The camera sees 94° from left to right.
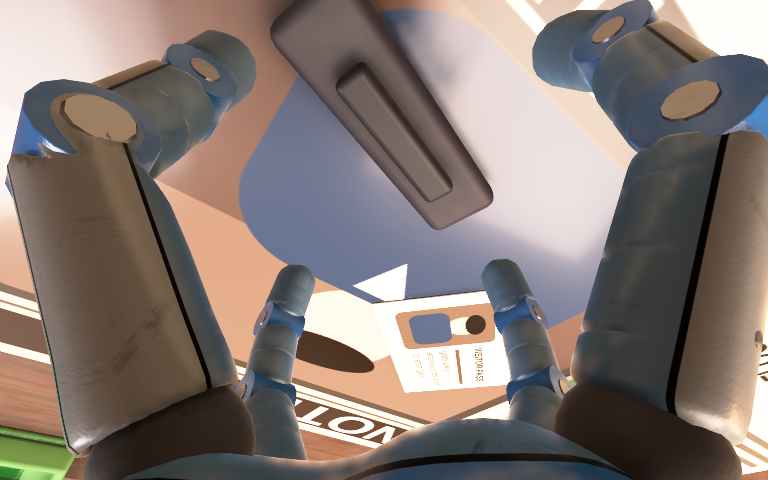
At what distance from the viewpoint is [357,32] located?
0.612ft

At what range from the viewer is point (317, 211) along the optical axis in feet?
0.977

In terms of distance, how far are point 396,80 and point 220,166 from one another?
0.149 meters

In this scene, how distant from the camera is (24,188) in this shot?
0.049 metres

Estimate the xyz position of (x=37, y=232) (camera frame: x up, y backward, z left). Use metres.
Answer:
(0.001, -0.047, 0.046)

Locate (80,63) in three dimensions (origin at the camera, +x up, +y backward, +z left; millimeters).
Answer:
(108, -220, 185)

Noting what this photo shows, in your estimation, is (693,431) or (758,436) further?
(758,436)

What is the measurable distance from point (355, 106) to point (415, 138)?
0.131 feet

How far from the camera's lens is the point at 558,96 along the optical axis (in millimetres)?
230

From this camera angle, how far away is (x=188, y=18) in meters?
0.202

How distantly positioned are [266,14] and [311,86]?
44mm

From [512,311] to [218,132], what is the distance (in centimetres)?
22.2

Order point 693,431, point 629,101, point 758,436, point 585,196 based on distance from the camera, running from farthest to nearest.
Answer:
point 758,436 → point 585,196 → point 629,101 → point 693,431

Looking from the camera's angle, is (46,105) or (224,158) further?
(224,158)

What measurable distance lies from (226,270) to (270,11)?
23.5cm

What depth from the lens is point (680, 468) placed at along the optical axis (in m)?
0.037

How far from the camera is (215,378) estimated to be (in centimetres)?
4.7

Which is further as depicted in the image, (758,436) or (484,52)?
(758,436)

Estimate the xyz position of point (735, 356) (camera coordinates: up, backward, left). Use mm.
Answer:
(-13, -40, -39)

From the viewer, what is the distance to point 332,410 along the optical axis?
1.918 ft

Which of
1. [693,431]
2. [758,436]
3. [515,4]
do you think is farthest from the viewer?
[758,436]

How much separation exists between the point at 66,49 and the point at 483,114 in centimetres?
25.8

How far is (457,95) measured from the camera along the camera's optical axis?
0.756ft
